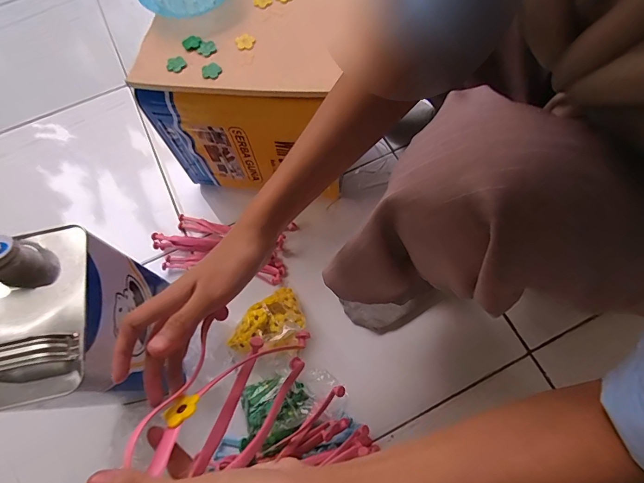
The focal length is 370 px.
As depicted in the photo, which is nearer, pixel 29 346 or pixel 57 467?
pixel 29 346

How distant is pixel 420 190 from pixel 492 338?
16.70 inches

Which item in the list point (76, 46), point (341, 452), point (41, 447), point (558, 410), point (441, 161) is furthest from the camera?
point (76, 46)

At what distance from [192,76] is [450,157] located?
0.351 metres

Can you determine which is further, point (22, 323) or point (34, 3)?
point (34, 3)

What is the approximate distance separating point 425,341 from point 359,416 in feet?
0.474

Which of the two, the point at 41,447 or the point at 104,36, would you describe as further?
the point at 104,36

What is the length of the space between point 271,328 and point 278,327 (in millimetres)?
11

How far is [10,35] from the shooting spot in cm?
88.1

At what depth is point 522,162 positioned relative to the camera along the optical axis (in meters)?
0.192

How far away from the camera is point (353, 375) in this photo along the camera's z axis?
533 mm

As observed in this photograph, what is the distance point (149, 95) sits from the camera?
0.447 m

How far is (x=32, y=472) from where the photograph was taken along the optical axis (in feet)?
1.614

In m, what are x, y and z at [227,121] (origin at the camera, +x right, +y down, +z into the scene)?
(-0.120, -0.152, 0.469)

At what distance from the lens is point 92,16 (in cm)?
94.1

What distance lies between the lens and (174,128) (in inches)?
19.62

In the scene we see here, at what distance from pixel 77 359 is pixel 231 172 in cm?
33.8

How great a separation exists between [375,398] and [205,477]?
37.1 cm

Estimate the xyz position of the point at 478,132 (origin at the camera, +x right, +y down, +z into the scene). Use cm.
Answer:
(8.6, -5.9, 20.2)

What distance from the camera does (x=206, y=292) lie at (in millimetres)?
255

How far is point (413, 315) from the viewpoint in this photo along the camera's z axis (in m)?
0.561

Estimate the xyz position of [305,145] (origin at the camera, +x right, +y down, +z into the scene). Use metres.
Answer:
(-0.014, -0.078, 0.298)

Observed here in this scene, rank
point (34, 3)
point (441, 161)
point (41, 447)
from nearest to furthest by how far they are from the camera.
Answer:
1. point (441, 161)
2. point (41, 447)
3. point (34, 3)
